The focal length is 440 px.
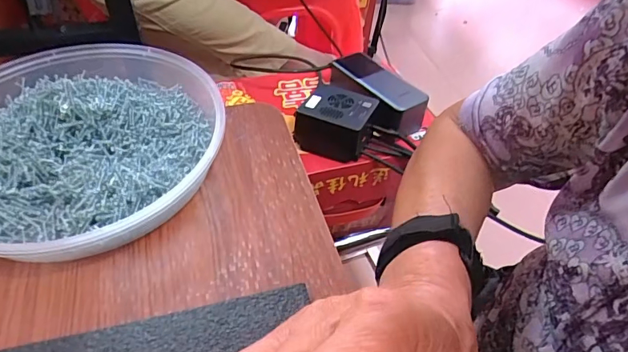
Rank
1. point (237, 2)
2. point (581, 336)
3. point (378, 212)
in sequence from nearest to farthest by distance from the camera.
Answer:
point (581, 336) → point (378, 212) → point (237, 2)

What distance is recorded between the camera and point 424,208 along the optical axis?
287 mm

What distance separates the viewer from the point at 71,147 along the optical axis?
35.9 centimetres

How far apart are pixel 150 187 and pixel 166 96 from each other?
0.13 meters

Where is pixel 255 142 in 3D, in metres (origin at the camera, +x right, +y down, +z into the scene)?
(-0.055, -0.032, 0.411)

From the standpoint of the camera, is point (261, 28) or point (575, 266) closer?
point (575, 266)

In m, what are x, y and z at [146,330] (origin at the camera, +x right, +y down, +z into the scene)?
(-0.104, 0.096, 0.275)

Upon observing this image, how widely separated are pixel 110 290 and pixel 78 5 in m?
1.20

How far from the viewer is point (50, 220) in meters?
0.32

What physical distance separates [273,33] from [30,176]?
1.748 ft

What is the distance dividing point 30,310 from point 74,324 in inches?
1.24

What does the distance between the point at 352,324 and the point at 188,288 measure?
0.18m

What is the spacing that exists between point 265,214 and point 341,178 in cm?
16.6

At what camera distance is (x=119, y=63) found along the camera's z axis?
17.29 inches

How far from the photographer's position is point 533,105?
11.16 inches

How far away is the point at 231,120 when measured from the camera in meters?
0.43

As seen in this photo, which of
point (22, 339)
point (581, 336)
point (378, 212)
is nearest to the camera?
point (581, 336)

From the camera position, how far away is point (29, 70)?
413mm

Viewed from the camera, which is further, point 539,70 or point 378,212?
point 378,212

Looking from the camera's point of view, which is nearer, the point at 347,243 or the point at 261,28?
the point at 347,243

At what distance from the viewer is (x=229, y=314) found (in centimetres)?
28.4

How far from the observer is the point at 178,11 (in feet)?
2.19

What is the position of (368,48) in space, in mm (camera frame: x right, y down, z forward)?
(173, -409, 1422)
